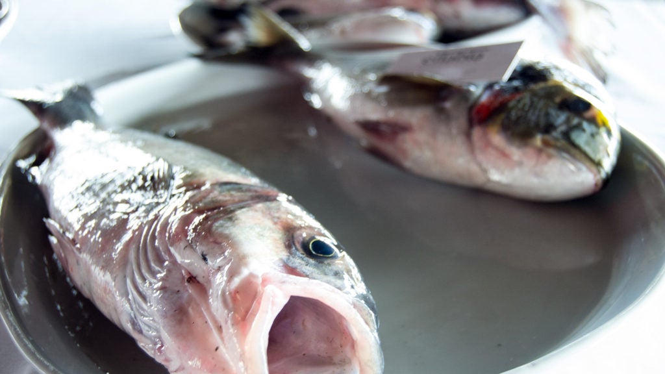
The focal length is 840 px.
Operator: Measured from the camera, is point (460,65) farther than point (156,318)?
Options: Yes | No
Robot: Yes
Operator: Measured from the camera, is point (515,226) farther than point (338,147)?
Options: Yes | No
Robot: No
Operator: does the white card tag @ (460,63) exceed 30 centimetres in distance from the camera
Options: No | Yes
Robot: Yes
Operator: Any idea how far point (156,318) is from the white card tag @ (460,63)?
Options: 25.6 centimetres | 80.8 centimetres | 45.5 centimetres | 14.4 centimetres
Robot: 25.6 centimetres
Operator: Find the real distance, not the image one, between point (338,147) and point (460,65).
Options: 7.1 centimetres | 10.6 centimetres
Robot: 10.6 centimetres
